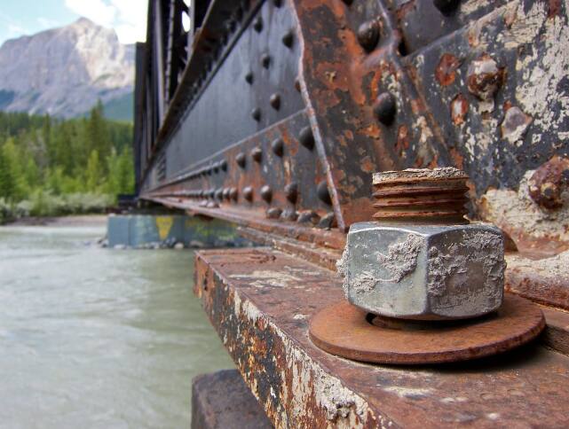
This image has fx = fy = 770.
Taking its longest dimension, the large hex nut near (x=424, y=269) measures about 2.2 inches.
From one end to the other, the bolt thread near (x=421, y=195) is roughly 1.3 inches.
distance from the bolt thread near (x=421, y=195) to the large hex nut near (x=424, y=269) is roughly 1.0 inches
